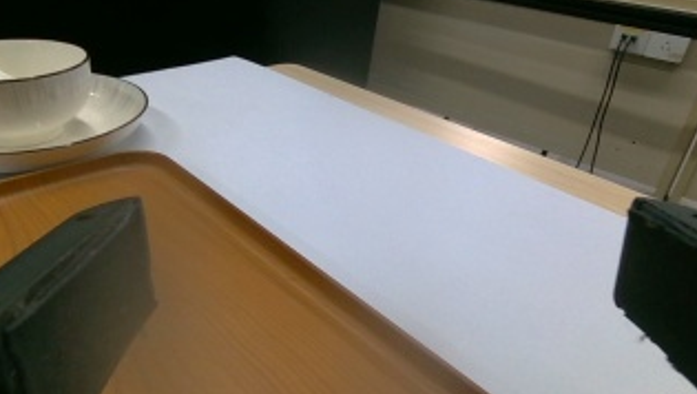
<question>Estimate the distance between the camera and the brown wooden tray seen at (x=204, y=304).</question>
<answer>around 24.9 cm</answer>
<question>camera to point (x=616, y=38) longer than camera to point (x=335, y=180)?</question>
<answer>yes</answer>
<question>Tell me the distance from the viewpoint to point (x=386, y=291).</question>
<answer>around 27.5 cm</answer>
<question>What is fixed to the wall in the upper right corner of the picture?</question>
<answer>It is a white electrical outlet with black cables plugged in.</answer>
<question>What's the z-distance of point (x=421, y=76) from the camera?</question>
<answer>around 167.3 cm</answer>
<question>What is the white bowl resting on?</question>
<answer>The bowl is resting on a white plate with a dark rim.</answer>
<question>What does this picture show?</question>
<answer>A robot gripper's dark jaws are over a table with a white surface, which holds a brown wood-look tray and a white bowl on a plate, with a wall outlet and cables in the background.</answer>
